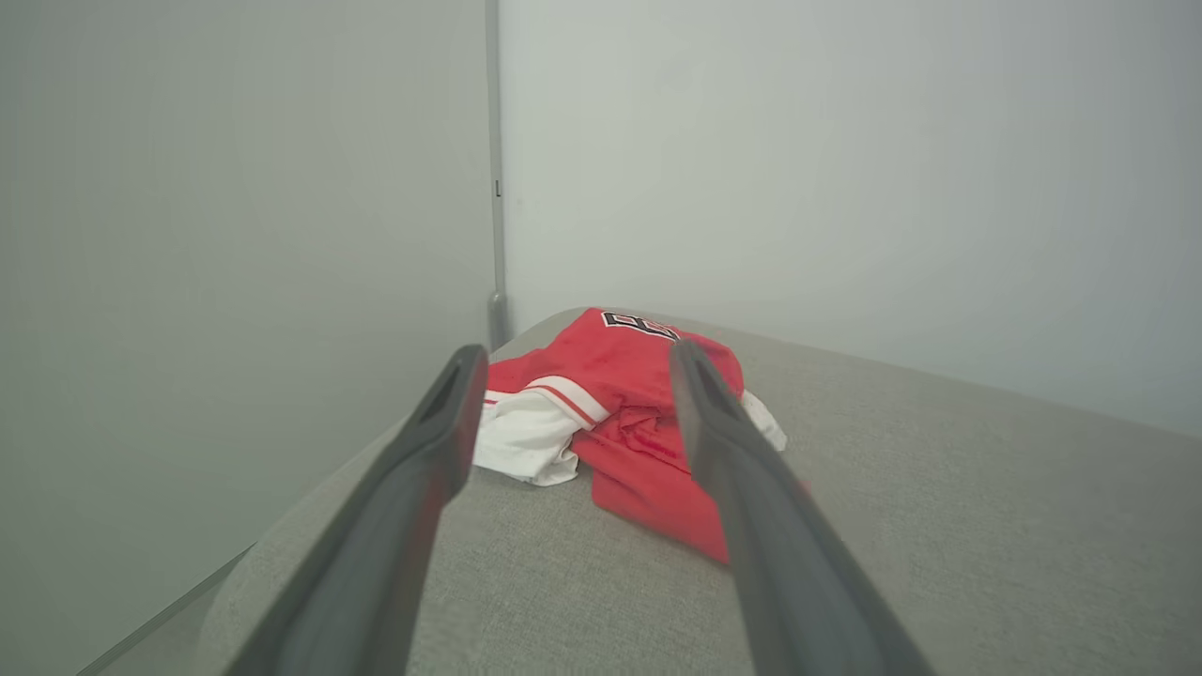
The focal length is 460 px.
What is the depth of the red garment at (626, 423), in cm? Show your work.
Actual size ≈ 14.2 cm
Edges: (593, 498), (671, 326)
Size in the image = √((671 - 593)² + (498 - 326)²) = 189 px
Distance = focal length · actual size / size in the image = 460 · 14.2 / 189 = 34.6 cm
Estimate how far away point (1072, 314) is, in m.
0.57
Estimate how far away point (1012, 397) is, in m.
0.43
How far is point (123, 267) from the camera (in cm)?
38.3
